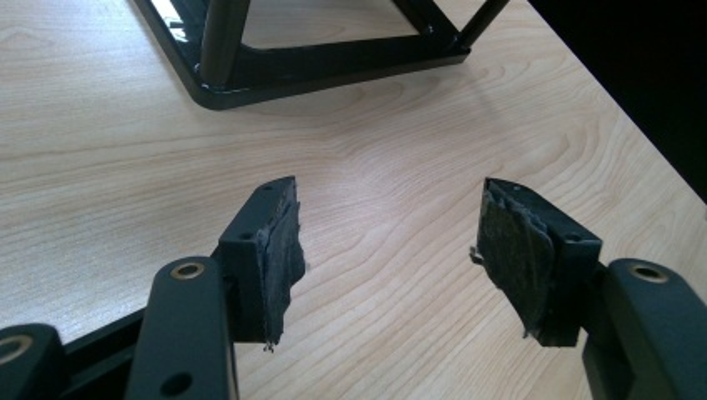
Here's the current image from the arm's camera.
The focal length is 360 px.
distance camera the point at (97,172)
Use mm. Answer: Estimated at 153 millimeters.
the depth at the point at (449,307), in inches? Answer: It's roughly 7.9 inches from the lens.
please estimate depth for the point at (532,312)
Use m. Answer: Around 0.079 meters.
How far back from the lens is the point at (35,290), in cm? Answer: 12.5 centimeters, roughly.
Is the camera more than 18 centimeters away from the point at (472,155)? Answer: Yes.
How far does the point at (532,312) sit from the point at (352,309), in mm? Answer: I get 107 millimeters.
